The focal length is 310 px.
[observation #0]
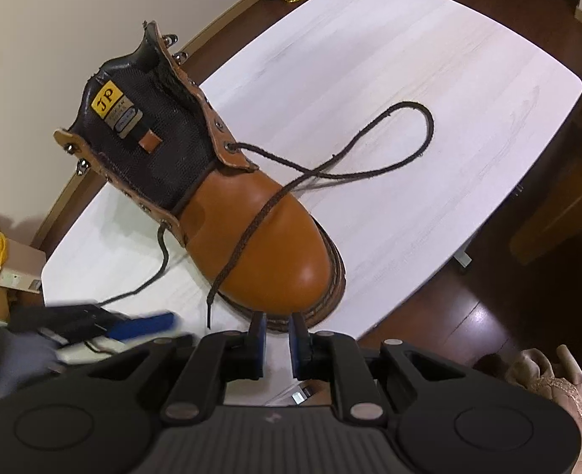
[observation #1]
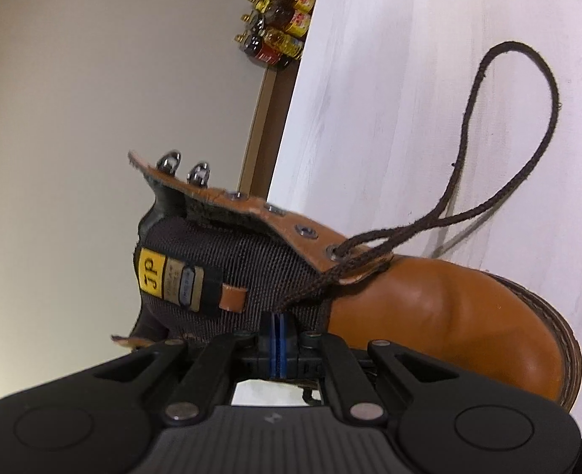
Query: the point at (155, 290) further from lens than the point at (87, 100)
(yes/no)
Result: no
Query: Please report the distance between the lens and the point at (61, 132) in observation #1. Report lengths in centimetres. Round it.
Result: 123cm
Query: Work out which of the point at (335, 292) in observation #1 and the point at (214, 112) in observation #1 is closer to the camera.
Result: the point at (335, 292) in observation #1
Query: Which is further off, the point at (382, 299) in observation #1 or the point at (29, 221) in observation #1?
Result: the point at (29, 221) in observation #1
